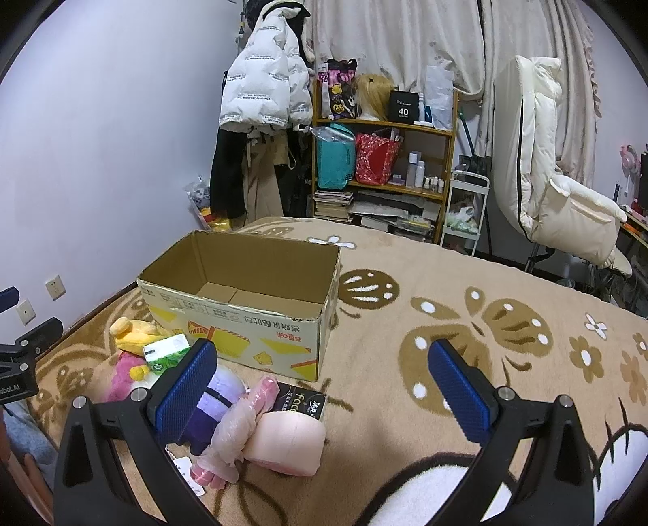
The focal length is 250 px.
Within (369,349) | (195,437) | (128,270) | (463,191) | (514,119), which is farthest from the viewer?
(463,191)

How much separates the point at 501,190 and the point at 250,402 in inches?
41.11

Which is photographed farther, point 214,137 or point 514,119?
point 214,137

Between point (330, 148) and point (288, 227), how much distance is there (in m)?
0.61

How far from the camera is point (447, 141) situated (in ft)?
3.61

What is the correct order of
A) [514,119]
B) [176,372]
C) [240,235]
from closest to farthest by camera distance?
[176,372], [240,235], [514,119]

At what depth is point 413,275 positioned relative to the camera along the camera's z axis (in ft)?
1.55

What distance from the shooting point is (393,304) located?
400 mm

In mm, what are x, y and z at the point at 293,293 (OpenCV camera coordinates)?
(-46, 38, 387)

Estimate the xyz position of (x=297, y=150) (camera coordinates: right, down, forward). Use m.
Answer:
(-0.145, -0.656, 1.279)

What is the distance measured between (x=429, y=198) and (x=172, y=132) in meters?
1.35

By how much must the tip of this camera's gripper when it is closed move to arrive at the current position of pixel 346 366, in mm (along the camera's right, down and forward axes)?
(29, 88, 171)

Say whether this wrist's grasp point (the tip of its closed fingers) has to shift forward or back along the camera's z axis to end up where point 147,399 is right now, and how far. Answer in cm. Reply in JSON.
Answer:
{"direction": "back", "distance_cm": 7.1}

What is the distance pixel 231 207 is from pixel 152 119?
0.64 meters

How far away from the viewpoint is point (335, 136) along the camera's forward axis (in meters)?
1.06

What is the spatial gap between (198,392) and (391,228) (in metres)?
1.28

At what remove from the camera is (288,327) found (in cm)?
22.8

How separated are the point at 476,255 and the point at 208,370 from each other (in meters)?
1.56

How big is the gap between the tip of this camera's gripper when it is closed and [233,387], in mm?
162

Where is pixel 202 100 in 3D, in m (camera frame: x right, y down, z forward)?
(-0.662, -0.922, 1.024)

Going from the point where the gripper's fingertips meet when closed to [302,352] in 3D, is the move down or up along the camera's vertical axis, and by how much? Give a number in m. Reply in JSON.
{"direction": "down", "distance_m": 0.050}

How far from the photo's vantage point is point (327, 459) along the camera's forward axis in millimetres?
194

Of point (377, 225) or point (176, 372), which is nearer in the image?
point (176, 372)

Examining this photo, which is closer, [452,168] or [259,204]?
[452,168]

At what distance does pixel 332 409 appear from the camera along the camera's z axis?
248 mm

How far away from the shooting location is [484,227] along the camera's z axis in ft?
4.04

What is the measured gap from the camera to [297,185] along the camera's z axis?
1332 mm
